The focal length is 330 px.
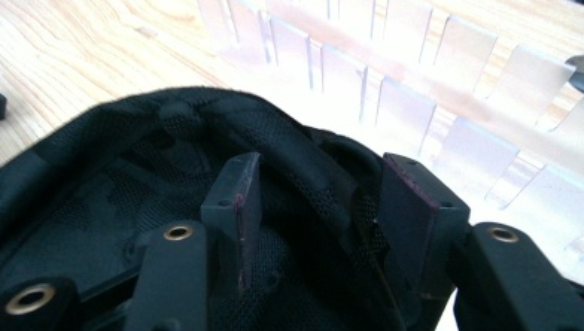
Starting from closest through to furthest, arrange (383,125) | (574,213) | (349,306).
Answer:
1. (349,306)
2. (574,213)
3. (383,125)

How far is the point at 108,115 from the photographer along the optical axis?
4.51 inches

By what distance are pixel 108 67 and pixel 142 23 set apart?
0.060m

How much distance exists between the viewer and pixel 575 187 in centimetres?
12.7

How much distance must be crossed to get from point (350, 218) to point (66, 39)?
1.054 feet

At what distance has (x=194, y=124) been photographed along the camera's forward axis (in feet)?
0.367

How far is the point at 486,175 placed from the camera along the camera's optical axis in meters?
0.158

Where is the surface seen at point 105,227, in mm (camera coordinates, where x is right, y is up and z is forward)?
(-79, -26, 136)

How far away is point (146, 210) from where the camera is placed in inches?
5.35

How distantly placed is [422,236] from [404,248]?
0.011m

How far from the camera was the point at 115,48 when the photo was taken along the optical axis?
287 mm

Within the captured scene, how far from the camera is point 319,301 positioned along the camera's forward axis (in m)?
0.119

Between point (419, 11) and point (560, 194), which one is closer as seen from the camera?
point (560, 194)

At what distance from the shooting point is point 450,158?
0.168 m

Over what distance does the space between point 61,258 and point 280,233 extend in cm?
9.2

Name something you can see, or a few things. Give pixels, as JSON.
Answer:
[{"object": "clear slotted rack", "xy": [426, 85]}]

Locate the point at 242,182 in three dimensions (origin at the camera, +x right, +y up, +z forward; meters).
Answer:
(-0.012, -0.004, 0.081)

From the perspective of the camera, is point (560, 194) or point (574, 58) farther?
point (574, 58)
